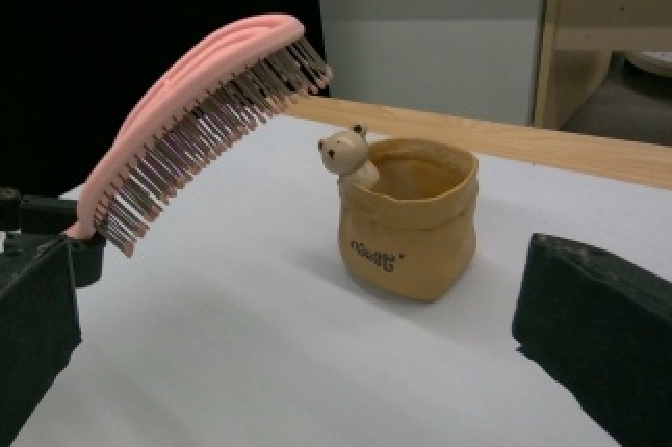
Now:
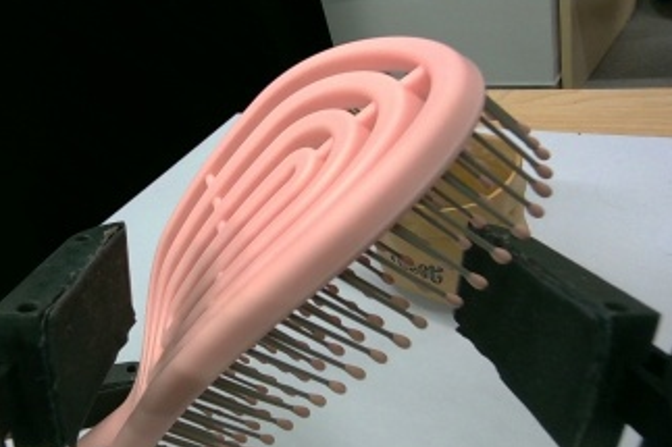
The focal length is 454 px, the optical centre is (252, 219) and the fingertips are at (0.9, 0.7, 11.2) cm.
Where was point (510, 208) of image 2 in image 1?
[460, 211]
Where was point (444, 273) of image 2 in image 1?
[396, 262]
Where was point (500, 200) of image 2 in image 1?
[449, 202]
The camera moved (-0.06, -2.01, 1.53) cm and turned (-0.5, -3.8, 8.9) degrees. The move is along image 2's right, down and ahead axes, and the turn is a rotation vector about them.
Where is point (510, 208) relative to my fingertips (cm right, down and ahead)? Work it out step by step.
Same point in image 1: (460, 211)
Lens distortion: small
With the camera's turn undone = (460, 211) rotated by (0.5, 3.8, -8.9) degrees = (493, 171)
Disparity in y = 171 - 208 = -37 px
Pixels from centre = 171 - 219 = -48 px
Depth = (focal length × move down - pixels from centre × move ahead) / disparity = (454 × (-2.01) - (-48) × 1.53) / (-37) = (-912.54 - (-73.44)) / (-37) = -839.1 / (-37) = 22.7 cm
Right of the camera = (x - centre x) × depth / focal length = (510 - 252) × 22.7 / 454 = 12.9 cm
Down from the camera = (y - centre y) × depth / focal length = (208 - 219) × 22.7 / 454 = -0.5 cm
Offset = (right, down, depth) - fingertips = (12.9, -0.5, 22.7) - (0.9, 0.7, 11.2) = (12.0, -1.2, 11.5) cm
Between the fingers? no
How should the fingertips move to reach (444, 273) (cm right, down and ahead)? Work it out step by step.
Same point in image 1: (396, 262)
Lens distortion: small
With the camera's turn undone = (396, 262) rotated by (0.5, 3.8, -8.9) degrees = (434, 233)
Disparity in y = 233 - 273 = -40 px
Pixels from centre = 233 - 219 = 14 px
Depth = (focal length × move down - pixels from centre × move ahead) / disparity = (454 × (-2.01) - 14 × 1.53) / (-40) = (-912.54 - 21.42) / (-40) = -933.96 / (-40) = 23.3 cm
Right of the camera = (x - centre x) × depth / focal length = (444 - 252) × 23.3 / 454 = 9.9 cm
Down from the camera = (y - centre y) × depth / focal length = (273 - 219) × 23.3 / 454 = 2.8 cm
Offset = (right, down, depth) - fingertips = (9.9, 2.8, 23.3) - (0.9, 0.7, 11.2) = (9.0, 2.1, 12.1) cm
Between the fingers? no
